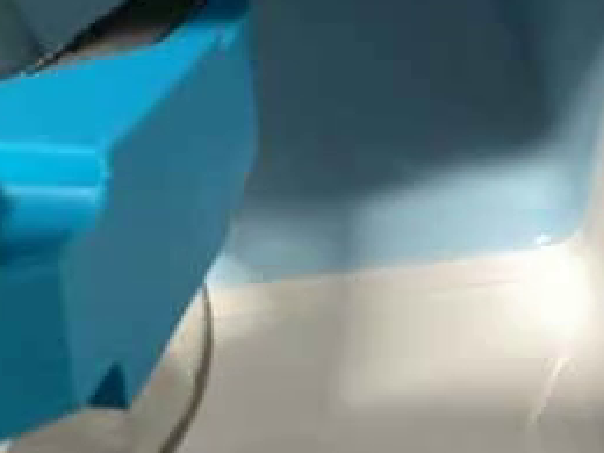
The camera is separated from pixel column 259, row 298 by 0.219 m.
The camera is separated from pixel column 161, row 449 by 0.203 m.
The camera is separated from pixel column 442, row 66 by 0.250 m.
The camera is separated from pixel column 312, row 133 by 0.241 m.
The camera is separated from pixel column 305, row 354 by 0.212 m.
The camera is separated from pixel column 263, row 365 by 0.211 m.
